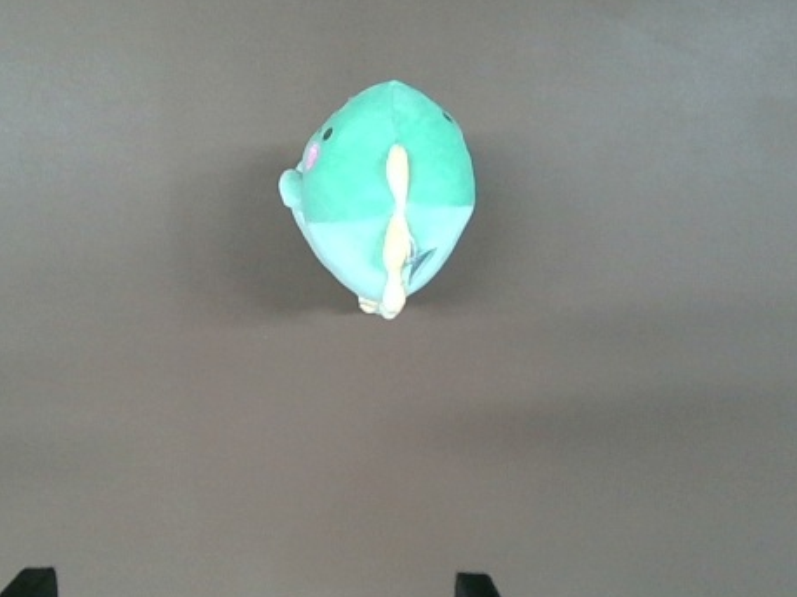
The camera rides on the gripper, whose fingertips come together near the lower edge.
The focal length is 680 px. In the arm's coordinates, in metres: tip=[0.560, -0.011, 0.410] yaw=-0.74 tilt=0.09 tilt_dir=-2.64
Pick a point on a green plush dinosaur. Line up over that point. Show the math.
Green plush dinosaur: pixel (378, 194)
Where the gripper would land: (304, 315)
Error right in the image ≈ 0.047 m
Error up in the image ≈ 0.097 m
Image right, in the arm's axes = (cos(yaw), sin(yaw)) = (cos(-0.74), sin(-0.74)) = (0.738, -0.674)
Image up, in the arm's axes = (-sin(yaw), cos(yaw)) = (0.674, 0.738)
Move = error right × image right + error up × image up = 0.047 × (0.738, -0.674) + 0.097 × (0.674, 0.738) = (0.100, 0.040) m
New position = tip + move = (0.560, -0.011) + (0.100, 0.040) = (0.660, 0.029) m
Distance to move = √(0.100² + 0.040²) = 0.108 m
Lined up already (within 0.02 m)? 0.108 ≥ 0.02, so no
